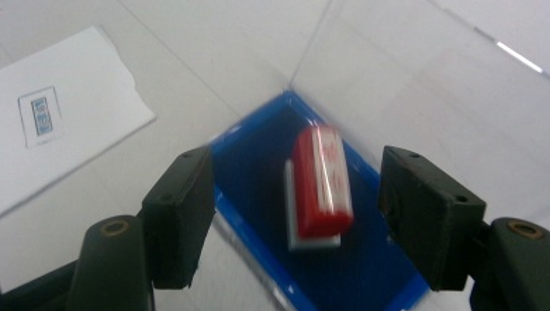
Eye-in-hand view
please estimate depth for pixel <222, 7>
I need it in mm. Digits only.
251

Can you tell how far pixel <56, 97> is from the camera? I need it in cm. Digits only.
20.5

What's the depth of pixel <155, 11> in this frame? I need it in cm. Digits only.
24.6

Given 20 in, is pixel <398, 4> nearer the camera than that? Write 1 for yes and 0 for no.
1

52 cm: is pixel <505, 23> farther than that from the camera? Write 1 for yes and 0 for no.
0

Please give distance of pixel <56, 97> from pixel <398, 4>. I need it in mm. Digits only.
278

